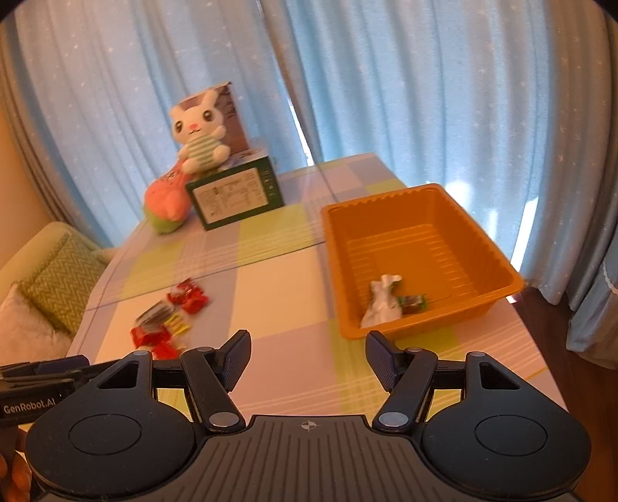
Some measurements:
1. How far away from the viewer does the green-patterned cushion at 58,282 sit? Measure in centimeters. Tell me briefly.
It's about 93.8 cm away.
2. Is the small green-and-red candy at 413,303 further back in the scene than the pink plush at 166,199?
No.
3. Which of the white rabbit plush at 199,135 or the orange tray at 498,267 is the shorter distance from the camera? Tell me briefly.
The closer one is the orange tray.
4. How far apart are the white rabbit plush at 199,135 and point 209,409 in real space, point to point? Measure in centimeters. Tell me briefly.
approx 63.8 cm
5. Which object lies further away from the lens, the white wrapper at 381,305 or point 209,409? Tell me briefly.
The white wrapper at 381,305 is the farther one.
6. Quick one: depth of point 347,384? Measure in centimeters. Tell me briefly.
30.5 cm or so.
